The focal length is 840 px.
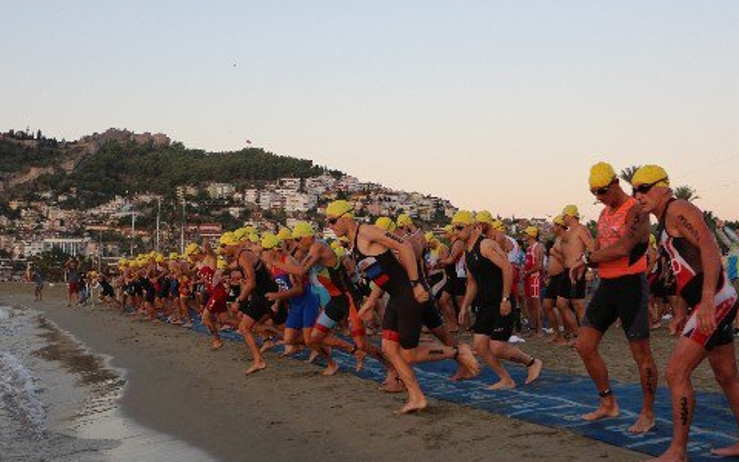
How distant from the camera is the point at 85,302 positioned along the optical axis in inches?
1545

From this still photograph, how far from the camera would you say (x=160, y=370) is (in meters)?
12.0

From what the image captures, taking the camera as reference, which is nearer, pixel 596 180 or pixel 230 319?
pixel 596 180

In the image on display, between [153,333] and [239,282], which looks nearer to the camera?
[239,282]

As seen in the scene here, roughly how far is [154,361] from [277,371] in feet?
11.9

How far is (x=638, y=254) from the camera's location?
236 inches

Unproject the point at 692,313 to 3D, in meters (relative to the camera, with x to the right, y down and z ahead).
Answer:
(1.94, 0.50, 5.05)

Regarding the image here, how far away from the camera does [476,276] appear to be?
8.44 metres

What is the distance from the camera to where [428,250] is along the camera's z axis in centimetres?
1463

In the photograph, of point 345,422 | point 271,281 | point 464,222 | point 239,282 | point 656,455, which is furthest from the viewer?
point 239,282

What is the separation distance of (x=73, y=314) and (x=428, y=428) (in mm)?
26444

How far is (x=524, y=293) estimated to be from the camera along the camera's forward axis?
14.4 metres

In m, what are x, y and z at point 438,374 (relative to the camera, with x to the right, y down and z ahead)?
(0.76, 1.60, 9.26)

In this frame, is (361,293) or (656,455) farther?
(361,293)

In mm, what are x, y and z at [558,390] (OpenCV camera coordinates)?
(1769, 1496, 7840)

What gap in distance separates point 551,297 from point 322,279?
12.7ft

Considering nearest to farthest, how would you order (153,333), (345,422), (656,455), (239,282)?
(656,455) < (345,422) < (239,282) < (153,333)

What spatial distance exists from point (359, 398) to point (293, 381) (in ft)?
5.39

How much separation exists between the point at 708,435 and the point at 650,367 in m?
0.60

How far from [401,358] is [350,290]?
12.1ft

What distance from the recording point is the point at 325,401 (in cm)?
809

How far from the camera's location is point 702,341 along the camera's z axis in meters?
4.80

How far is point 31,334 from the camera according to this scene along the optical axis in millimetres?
21685
